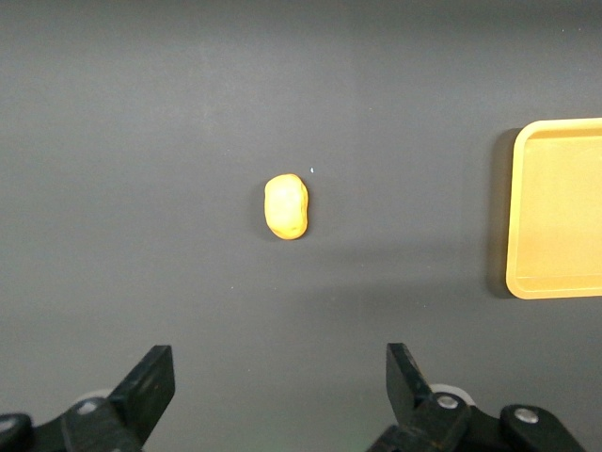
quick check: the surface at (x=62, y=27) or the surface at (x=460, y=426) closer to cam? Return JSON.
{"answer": "surface at (x=460, y=426)"}
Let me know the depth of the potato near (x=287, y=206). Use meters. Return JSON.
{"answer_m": 0.500}
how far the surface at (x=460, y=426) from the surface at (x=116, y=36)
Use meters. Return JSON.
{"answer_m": 0.602}
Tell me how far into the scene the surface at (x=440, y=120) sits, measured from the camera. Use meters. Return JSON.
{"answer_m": 0.528}
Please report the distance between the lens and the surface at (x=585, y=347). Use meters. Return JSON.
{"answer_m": 0.593}
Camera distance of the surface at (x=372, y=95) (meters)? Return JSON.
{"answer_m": 0.521}
